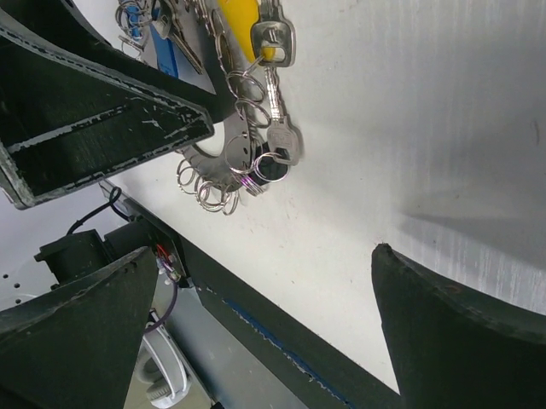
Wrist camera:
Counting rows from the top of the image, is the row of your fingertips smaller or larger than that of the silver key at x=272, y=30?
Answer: larger
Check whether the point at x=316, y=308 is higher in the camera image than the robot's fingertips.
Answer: no
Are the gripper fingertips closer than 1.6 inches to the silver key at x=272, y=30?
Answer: no
